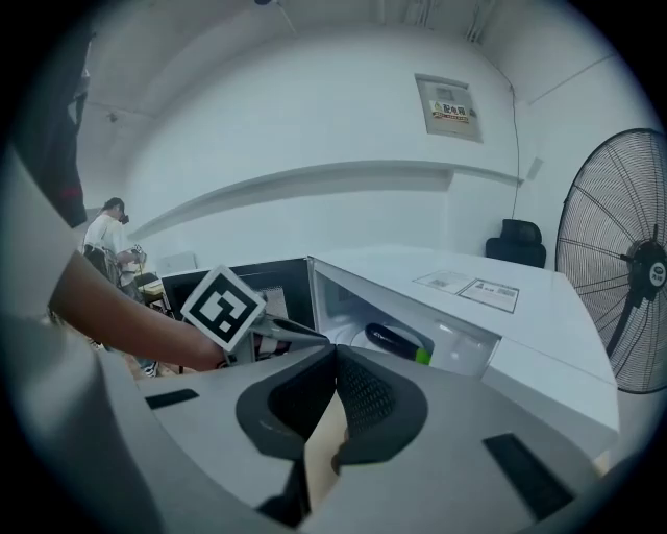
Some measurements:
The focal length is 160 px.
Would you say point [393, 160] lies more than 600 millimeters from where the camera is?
yes

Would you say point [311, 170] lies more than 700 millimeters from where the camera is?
yes

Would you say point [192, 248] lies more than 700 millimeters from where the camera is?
yes

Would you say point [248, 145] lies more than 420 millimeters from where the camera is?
yes

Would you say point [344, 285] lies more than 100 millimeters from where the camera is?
yes

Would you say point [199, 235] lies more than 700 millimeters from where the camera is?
yes

